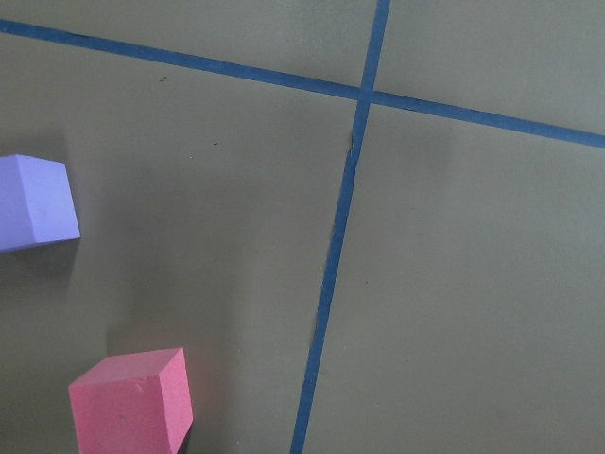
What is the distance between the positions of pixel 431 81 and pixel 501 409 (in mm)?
271

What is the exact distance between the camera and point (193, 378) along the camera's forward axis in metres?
0.351

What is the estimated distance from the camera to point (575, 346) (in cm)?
35.6

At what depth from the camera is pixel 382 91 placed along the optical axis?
346 mm

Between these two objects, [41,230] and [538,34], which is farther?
[538,34]

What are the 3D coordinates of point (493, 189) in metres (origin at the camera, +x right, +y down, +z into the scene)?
(0.152, -0.029, 0.350)

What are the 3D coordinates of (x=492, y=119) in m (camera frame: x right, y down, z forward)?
(0.151, -0.084, 0.348)

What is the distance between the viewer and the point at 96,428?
0.942 feet

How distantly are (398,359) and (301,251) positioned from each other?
4.66 inches

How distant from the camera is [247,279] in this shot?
0.349m

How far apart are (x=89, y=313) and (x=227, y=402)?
13.1 cm

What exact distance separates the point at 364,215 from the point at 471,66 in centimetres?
14.5

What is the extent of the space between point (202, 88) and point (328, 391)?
26.1 cm

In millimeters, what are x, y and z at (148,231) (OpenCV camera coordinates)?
(-123, 4, 346)

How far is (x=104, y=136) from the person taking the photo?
0.343 metres

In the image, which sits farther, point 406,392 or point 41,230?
point 406,392

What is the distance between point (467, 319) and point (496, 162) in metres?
0.128

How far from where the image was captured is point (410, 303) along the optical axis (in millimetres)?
352

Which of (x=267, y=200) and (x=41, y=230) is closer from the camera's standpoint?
(x=41, y=230)

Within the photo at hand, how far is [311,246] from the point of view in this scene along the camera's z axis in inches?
13.73

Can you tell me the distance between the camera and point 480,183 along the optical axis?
35.0cm
